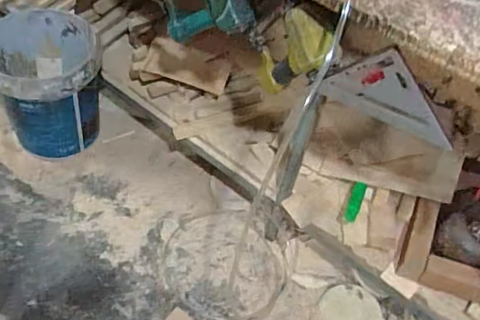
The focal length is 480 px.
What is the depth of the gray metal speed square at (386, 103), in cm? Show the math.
Edges: (321, 87), (451, 146)
Physical size ≈ 21.5 cm
Size in the image = √((451 - 321)² + (146 - 87)²) = 143 px
Depth = focal length × physical size / size in the image = 480 × 21.5 / 143 = 72.2 cm
